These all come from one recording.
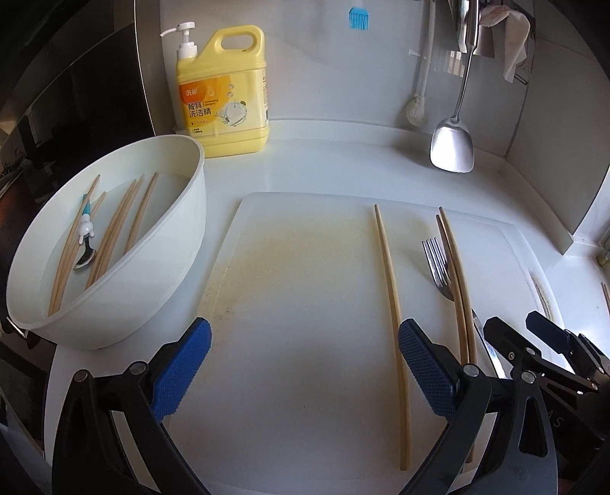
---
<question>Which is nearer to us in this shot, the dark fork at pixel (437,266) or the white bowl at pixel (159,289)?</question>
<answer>white bowl</answer>
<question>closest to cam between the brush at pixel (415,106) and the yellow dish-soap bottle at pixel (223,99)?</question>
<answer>yellow dish-soap bottle</answer>
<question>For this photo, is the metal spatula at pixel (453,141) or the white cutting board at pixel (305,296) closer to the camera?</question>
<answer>white cutting board</answer>
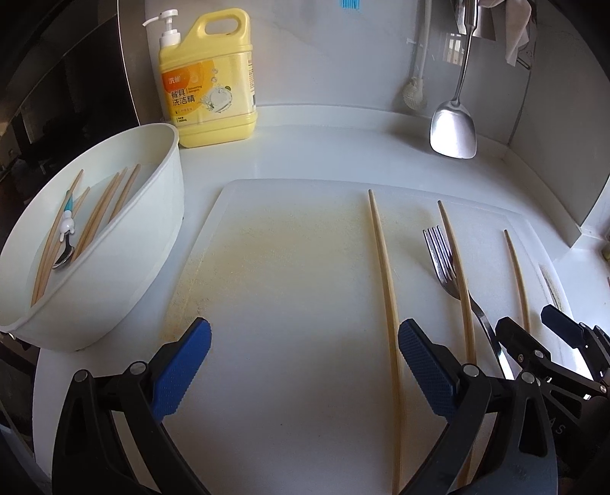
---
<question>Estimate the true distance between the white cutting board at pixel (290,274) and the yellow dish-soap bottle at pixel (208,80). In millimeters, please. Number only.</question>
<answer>288</answer>
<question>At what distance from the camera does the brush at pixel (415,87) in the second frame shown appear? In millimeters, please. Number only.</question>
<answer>286</answer>
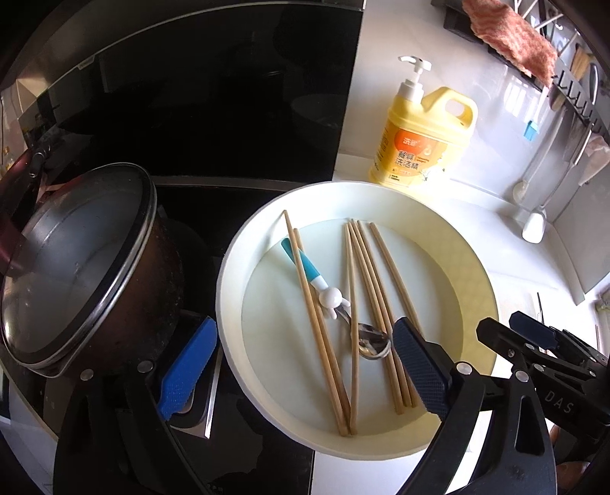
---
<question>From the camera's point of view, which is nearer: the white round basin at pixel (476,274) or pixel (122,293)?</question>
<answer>pixel (122,293)</answer>
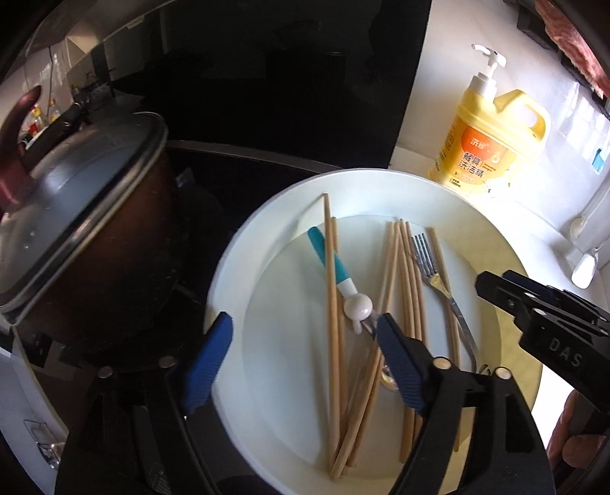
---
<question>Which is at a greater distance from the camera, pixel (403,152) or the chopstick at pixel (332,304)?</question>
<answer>pixel (403,152)</answer>
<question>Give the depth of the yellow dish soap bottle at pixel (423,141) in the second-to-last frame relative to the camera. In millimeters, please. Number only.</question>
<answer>271</answer>
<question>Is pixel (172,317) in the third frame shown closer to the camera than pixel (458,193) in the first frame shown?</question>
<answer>Yes</answer>
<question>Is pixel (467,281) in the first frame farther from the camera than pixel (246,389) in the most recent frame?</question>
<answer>Yes</answer>
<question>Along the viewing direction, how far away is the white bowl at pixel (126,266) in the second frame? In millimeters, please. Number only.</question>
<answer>118</answer>
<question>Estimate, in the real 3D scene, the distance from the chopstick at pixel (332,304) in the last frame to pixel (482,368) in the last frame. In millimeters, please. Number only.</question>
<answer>168</answer>
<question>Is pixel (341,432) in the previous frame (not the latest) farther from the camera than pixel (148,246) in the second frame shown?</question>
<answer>Yes</answer>
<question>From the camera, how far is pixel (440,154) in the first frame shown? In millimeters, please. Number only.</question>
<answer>321</answer>
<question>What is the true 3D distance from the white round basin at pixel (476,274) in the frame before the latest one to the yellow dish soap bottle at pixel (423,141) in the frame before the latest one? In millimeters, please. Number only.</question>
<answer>194</answer>
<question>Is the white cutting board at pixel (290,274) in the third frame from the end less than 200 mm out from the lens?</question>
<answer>Yes</answer>
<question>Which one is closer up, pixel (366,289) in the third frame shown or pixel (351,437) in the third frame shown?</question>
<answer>pixel (351,437) in the third frame shown</answer>
